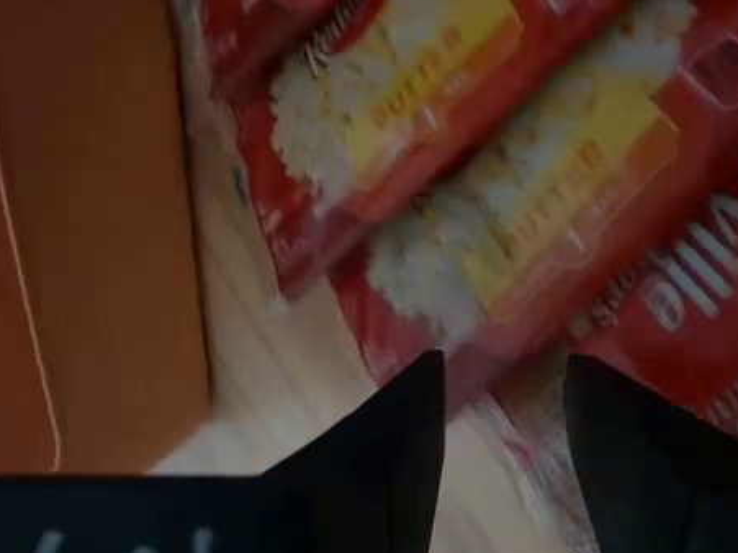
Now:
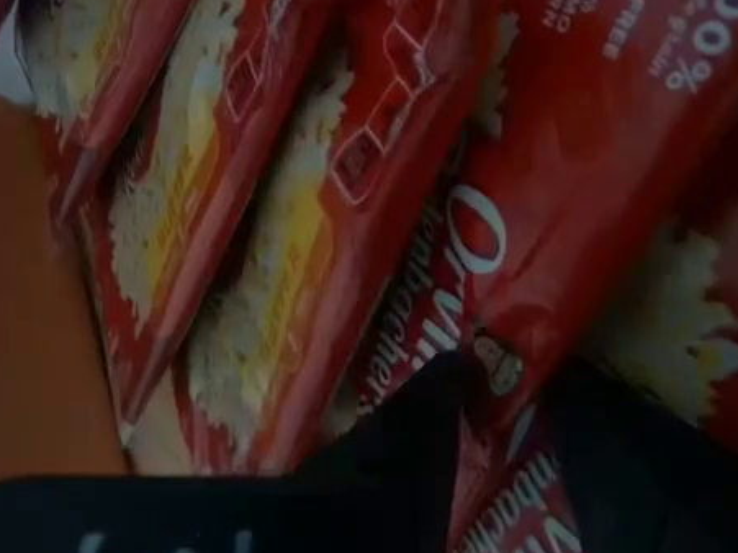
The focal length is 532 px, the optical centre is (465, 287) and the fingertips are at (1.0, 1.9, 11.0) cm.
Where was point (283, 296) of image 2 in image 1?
[562, 192]
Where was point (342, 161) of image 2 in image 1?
[701, 63]
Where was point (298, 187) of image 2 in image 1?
[610, 85]
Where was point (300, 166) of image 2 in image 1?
[619, 65]
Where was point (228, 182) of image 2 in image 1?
[528, 71]
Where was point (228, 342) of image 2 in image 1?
[442, 234]
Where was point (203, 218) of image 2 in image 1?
[477, 104]
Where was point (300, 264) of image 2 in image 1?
[606, 161]
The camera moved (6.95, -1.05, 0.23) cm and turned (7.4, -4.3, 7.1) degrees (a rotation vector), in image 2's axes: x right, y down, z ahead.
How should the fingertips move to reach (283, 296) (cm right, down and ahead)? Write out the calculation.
In image 1: (562, 192)
Lens distortion: small
Without the rotation = (562, 192) rotated by (-7.4, 4.3, -7.1) degrees = (594, 247)
Disparity in x = 594 − 283 = 311 px
Pixels from centre = 594 − 465 = 129 px
Depth = (focal length × move right − pixels from centre × move ahead) ÷ disparity = (532 × 6.95 − 129 × 0.23) ÷ 311 = (3697.4 − 29.67) ÷ 311 = 3667.73 ÷ 311 = 11.8 cm
Right of the camera = (x − centre x) × depth ÷ focal length = (283 − 465) × 11.8 ÷ 532 = -4.0 cm
Down from the camera = (y − centre y) × depth ÷ focal length = (296 − 287) × 11.8 ÷ 532 = 0.2 cm
Offset = (right, down, depth) − fingertips = (-4.0, 0.2, 11.8) − (1.0, 1.9, 11.0) = (-5.0, -1.7, 0.8) cm
Is that point where the fingertips would close? no
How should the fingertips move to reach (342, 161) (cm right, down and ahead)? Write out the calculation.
In image 1: (701, 63)
Lens distortion: small
Without the rotation = (701, 63) rotated by (-7.4, 4.3, -7.1) degrees = (712, 105)
Disparity in x = 712 − 342 = 370 px
Pixels from centre = 712 − 465 = 247 px
Depth = (focal length × move right − pixels from centre × move ahead) ÷ disparity = (532 × 6.95 − 247 × 0.23) ÷ 370 = (3697.4 − 56.81) ÷ 370 = 3640.59 ÷ 370 = 9.8 cm
Right of the camera = (x − centre x) × depth ÷ focal length = (342 − 465) × 9.8 ÷ 532 = -2.3 cm
Down from the camera = (y − centre y) × depth ÷ focal length = (161 − 287) × 9.8 ÷ 532 = -2.3 cm
Offset = (right, down, depth) − fingertips = (-2.3, -2.3, 9.8) − (1.0, 1.9, 11.0) = (-3.3, -4.2, -1.2) cm
Is that point where the fingertips would close? no
